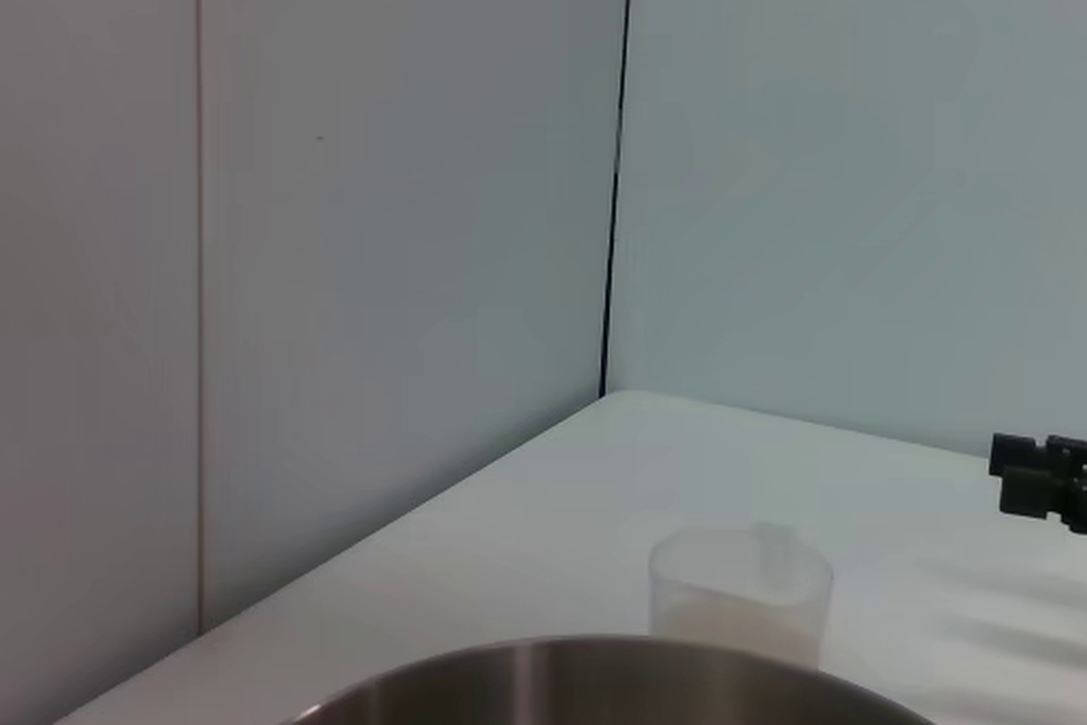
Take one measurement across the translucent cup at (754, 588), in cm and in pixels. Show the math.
Actual size ~ 7.0 cm
Opposite edges: (651, 568), (828, 603)
Apparent size = sqrt((828 - 651)**2 + (603 - 568)**2) = 180 px
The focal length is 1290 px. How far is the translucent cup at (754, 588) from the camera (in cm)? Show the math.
Distance = focal length * actual size / apparent size = 1290 * 7.0 / 180 = 50.2 cm
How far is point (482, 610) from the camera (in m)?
0.610
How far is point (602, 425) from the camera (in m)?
0.873
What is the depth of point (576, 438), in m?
0.846
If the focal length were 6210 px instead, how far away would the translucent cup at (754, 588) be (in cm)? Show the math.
Distance = focal length * actual size / apparent size = 6210 * 7.0 / 180 = 241.5 cm
